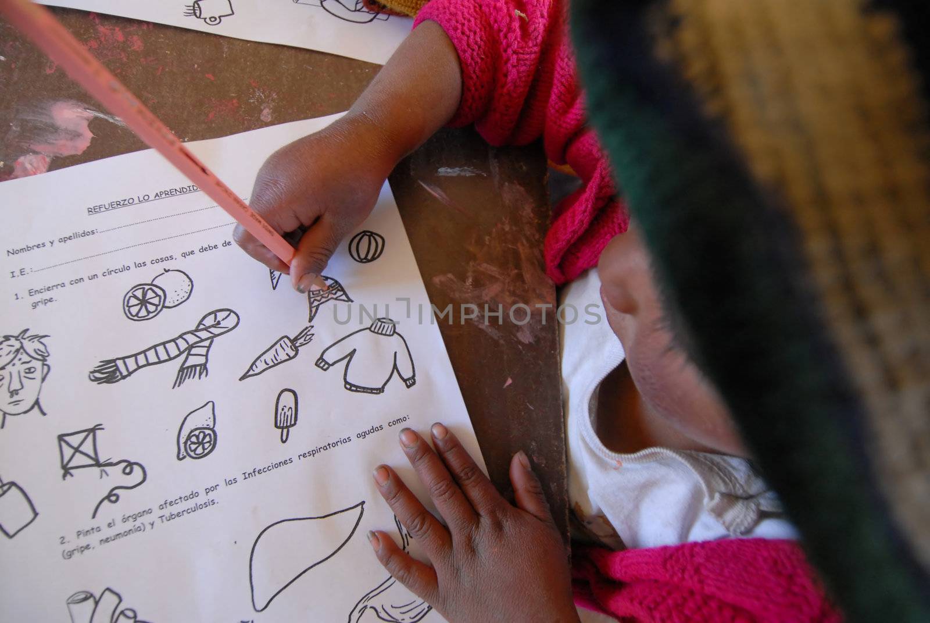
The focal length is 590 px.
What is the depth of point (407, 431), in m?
0.251
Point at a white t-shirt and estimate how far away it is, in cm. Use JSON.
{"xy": [647, 473], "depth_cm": 27.5}
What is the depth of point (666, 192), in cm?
12.4
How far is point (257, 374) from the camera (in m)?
0.252
